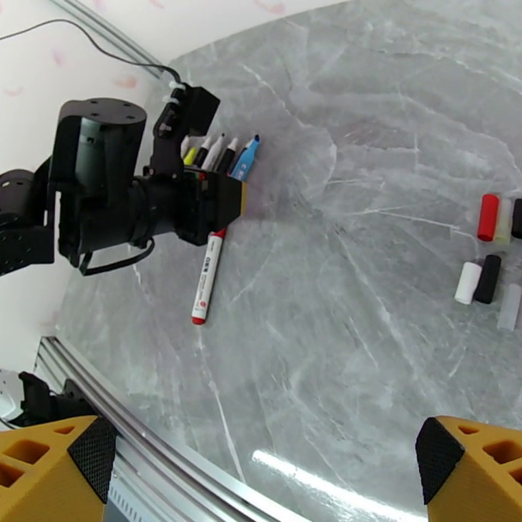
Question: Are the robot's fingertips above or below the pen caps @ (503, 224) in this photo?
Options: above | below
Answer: below

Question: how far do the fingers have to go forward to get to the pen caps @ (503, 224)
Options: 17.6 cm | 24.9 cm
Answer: 17.6 cm

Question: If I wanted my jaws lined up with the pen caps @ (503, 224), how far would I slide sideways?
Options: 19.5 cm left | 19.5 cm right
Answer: 19.5 cm right

